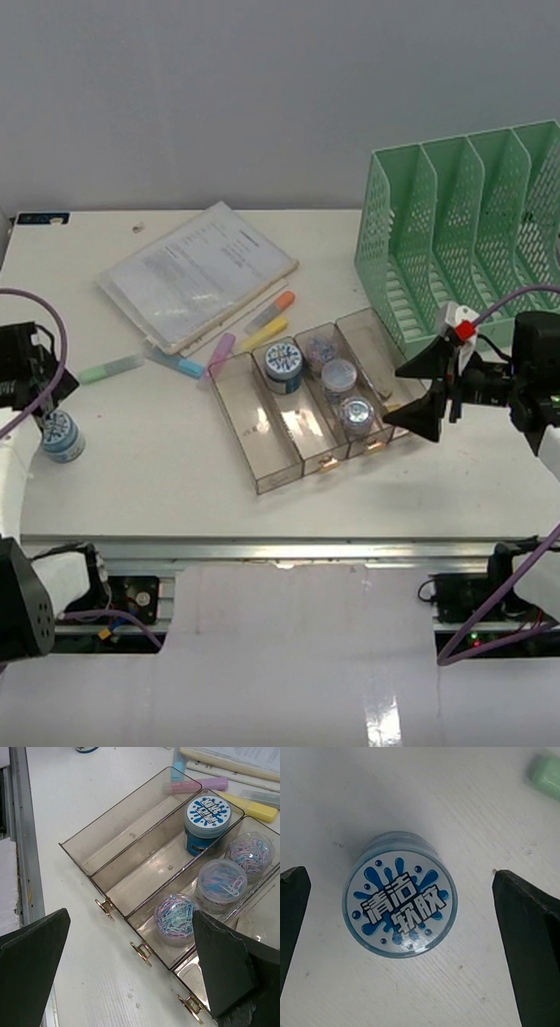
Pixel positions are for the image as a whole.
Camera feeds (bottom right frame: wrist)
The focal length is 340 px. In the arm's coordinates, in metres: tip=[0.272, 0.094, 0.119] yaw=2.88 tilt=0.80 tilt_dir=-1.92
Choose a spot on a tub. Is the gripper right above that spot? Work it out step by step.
Tub: pixel (401, 904)
Where the gripper would land: (396, 865)
Gap right in the picture ≈ 0.003 m
Gap up in the picture ≈ -0.021 m
Picture right, in the arm's axes = (cos(yaw), sin(yaw)) = (cos(2.88), sin(2.88)) = (-0.966, 0.259)
Picture up, in the arm's axes = (-sin(yaw), cos(yaw)) = (-0.259, -0.966)
Move = gap right × picture right + gap up × picture up = 0.003 × (-0.966, 0.259) + (-0.021) × (-0.259, -0.966) = (0.003, 0.021) m
New position = tip + move = (0.272, 0.094) + (0.003, 0.021) = (0.275, 0.115) m
Distance to move = √(0.003² + 0.021²) = 0.021 m
Lined up (within 0.02 m)? 0.021 ≥ 0.02, so no
